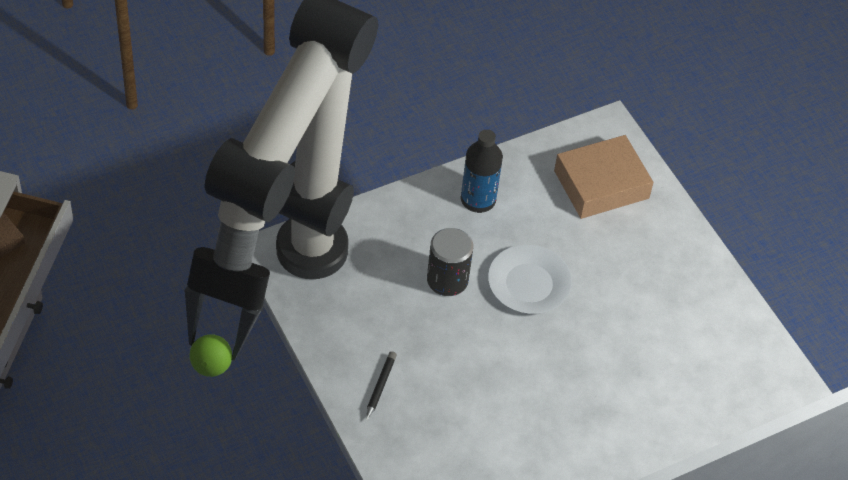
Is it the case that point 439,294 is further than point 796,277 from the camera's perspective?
No

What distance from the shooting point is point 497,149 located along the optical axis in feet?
10.451

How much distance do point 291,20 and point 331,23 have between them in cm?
189.9

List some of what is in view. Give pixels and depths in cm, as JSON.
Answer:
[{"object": "bottle", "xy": [481, 173], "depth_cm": 319.2}, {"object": "marker", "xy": [381, 383], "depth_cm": 304.4}]

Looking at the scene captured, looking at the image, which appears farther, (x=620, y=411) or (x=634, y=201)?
(x=634, y=201)

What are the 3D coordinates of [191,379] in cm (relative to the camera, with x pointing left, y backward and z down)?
(51.4, -400.4, 30.8)

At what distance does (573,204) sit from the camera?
3304 millimetres

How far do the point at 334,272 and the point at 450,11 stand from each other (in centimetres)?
167.0

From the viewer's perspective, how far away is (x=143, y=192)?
4.298 meters

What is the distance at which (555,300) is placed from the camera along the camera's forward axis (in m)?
3.166

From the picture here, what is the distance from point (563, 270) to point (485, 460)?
0.405 meters

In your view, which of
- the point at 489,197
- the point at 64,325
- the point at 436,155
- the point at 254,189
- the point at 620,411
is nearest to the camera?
the point at 254,189

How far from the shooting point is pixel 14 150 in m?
4.349

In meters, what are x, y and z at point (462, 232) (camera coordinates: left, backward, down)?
(-0.066, -3.120, -0.013)

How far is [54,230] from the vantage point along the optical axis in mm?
3705

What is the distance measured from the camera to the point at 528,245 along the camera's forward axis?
10.587 ft

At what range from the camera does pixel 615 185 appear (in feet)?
10.747

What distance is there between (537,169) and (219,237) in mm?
749
